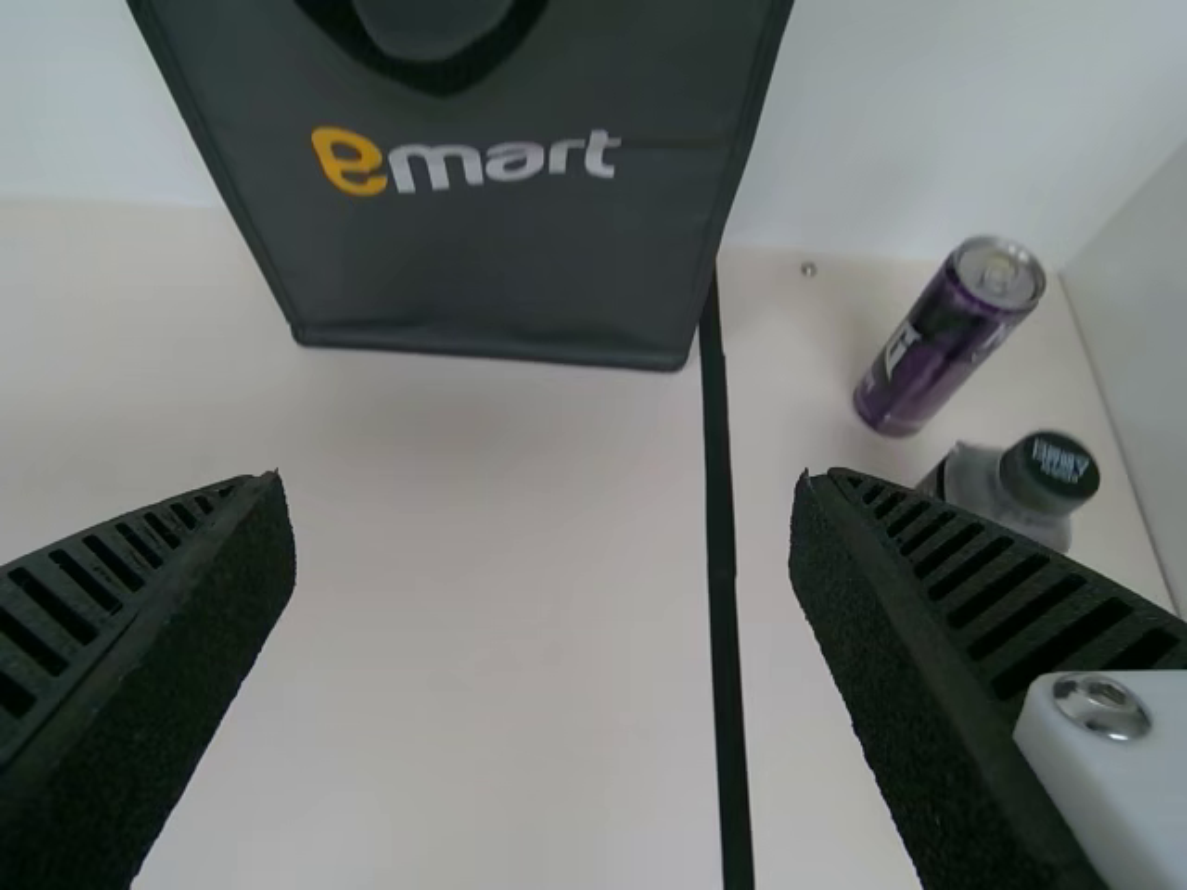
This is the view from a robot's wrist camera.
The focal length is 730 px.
how long the purple can is?
0.155 m
Give me the depth of the purple can.
0.418 m
would the purple can be more than 0.07 m across
no
For this image, determine the depth of the bottle at column 1028, row 486.
0.343 m
Please compute the straight-line distance between the bag at column 472, row 177 and the purple can at column 991, row 279.
0.299 m
